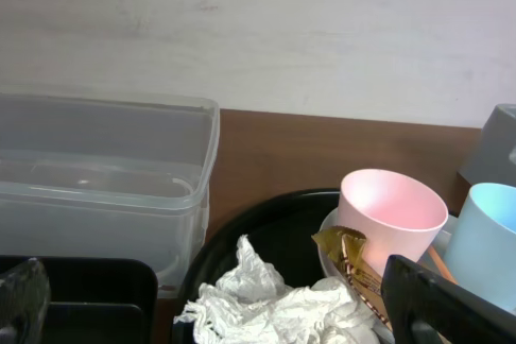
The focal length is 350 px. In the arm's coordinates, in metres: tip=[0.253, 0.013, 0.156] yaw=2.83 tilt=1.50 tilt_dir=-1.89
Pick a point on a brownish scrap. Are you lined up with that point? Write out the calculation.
Brownish scrap: at (345, 254)
Going straight down, the gripper lands: below the image
Offset right in the image ≈ 0.103 m
Offset up in the image ≈ 0.118 m
Image right, in the arm's axes = (cos(yaw), sin(yaw)) = (cos(2.83), sin(2.83)) = (-0.952, 0.307)
Image up, in the arm's axes = (-sin(yaw), cos(yaw)) = (-0.307, -0.952)
Move = offset right × image right + offset up × image up = 0.103 × (-0.952, 0.307) + 0.118 × (-0.307, -0.952) = (-0.134, -0.081) m
Target = tip + move = (0.253, 0.013) + (-0.134, -0.081) = (0.119, -0.068) m
Length of the move = √((-0.134)² + (-0.081)²) = 0.157 m
Lined up (within 0.02 m)? 0.157 ≥ 0.02, so no
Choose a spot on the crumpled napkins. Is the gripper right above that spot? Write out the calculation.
Crumpled napkins: at (271, 302)
Going straight down, the gripper lands: below the image
Offset right in the image ≈ 0.047 m
Offset up in the image ≈ 0.090 m
Image right, in the arm's axes = (cos(yaw), sin(yaw)) = (cos(2.83), sin(2.83)) = (-0.952, 0.307)
Image up, in the arm's axes = (-sin(yaw), cos(yaw)) = (-0.307, -0.952)
Move = offset right × image right + offset up × image up = 0.047 × (-0.952, 0.307) + 0.090 × (-0.307, -0.952) = (-0.072, -0.071) m
Target = tip + move = (0.253, 0.013) + (-0.072, -0.071) = (0.181, -0.058) m
Length of the move = √((-0.072)² + (-0.071)²) = 0.101 m
Lined up (within 0.02 m)? 0.101 ≥ 0.02, so no
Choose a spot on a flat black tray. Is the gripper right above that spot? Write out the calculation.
Flat black tray: at (91, 281)
Going straight down, the gripper lands: below the image
Offset right in the image ≈ -0.086 m
Offset up in the image ≈ 0.113 m
Image right, in the arm's axes = (cos(yaw), sin(yaw)) = (cos(2.83), sin(2.83)) = (-0.952, 0.307)
Image up, in the arm's axes = (-sin(yaw), cos(yaw)) = (-0.307, -0.952)
Move = offset right × image right + offset up × image up = -0.086 × (-0.952, 0.307) + 0.113 × (-0.307, -0.952) = (0.047, -0.134) m
Target = tip + move = (0.253, 0.013) + (0.047, -0.134) = (0.300, -0.121) m
Length of the move = √(0.047² + (-0.134)²) = 0.142 m
Lined up (within 0.02 m)? 0.142 ≥ 0.02, so no
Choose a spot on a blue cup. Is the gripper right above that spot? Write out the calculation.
Blue cup: at (504, 239)
Going straight down, the gripper lands: below the image
Offset right in the image ≈ 0.218 m
Offset up in the image ≈ 0.120 m
Image right, in the arm's axes = (cos(yaw), sin(yaw)) = (cos(2.83), sin(2.83)) = (-0.952, 0.307)
Image up, in the arm's axes = (-sin(yaw), cos(yaw)) = (-0.307, -0.952)
Move = offset right × image right + offset up × image up = 0.218 × (-0.952, 0.307) + 0.120 × (-0.307, -0.952) = (-0.244, -0.047) m
Target = tip + move = (0.253, 0.013) + (-0.244, -0.047) = (0.009, -0.034) m
Length of the move = √((-0.244)² + (-0.047)²) = 0.248 m
Lined up (within 0.02 m)? 0.248 ≥ 0.02, so no
